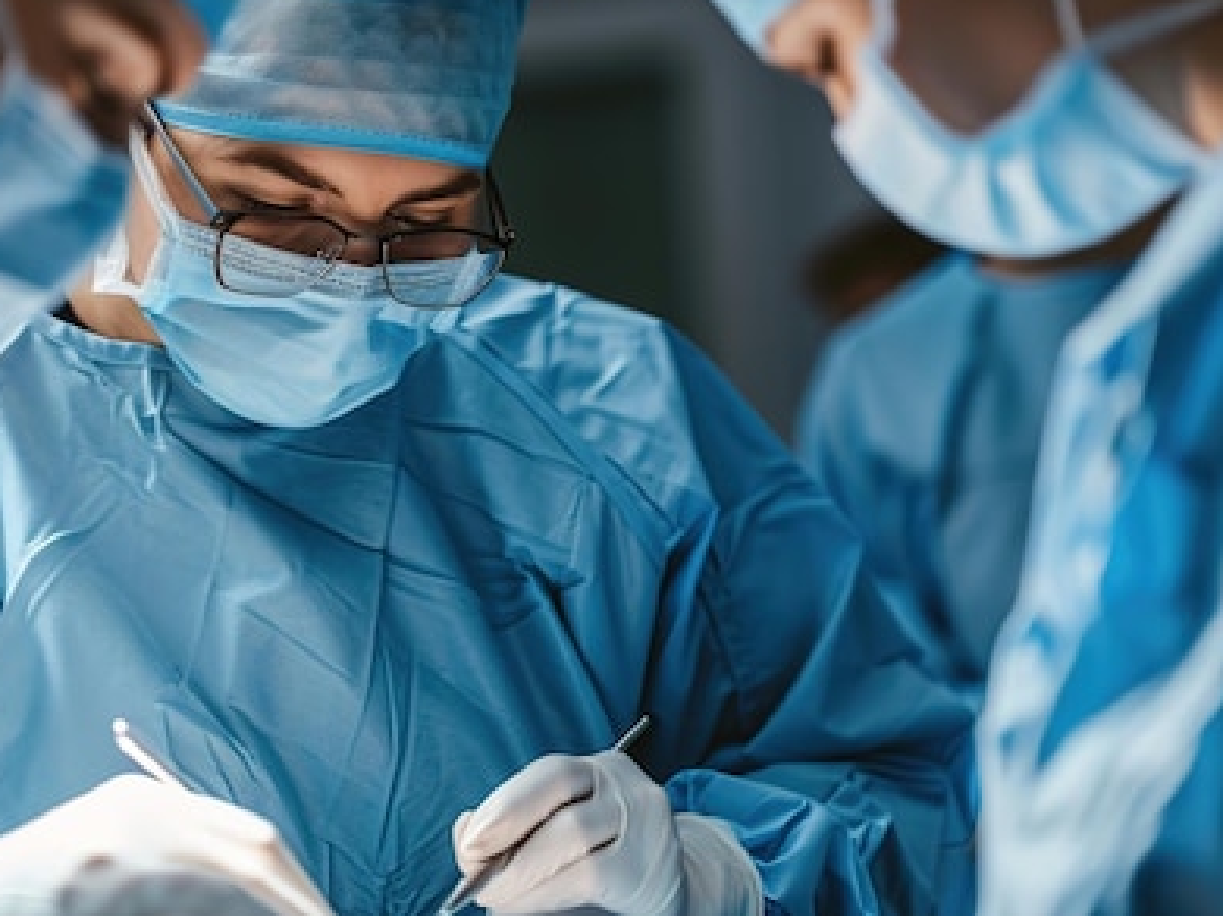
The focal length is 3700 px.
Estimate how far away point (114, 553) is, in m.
1.592
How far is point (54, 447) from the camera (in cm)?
161.8
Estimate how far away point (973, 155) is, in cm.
129.9
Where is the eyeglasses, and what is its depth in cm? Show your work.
Location: (324, 243)
Endpoints: (208, 227), (500, 271)
Size in the image = sqrt((500 - 208)**2 + (271 - 227)**2) = 295 px
True size ~ 12.9 cm
Distance = focal length * true size / size in the image = 3700 * 12.9 / 295 = 161.8 cm
